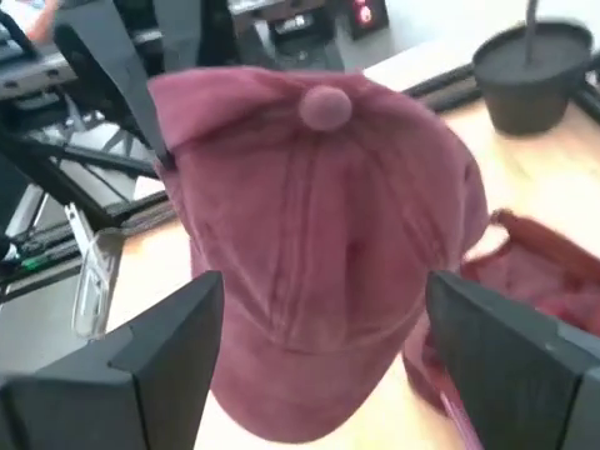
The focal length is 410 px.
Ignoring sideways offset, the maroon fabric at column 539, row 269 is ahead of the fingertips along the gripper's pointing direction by 27.6 centimeters.
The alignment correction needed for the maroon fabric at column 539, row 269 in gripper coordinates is 25.1 centimeters to the right and 13.2 centimeters down.
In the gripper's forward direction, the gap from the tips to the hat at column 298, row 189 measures 4.2 centimeters.
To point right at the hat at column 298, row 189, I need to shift 0.6 centimeters to the left and 1.7 centimeters up.
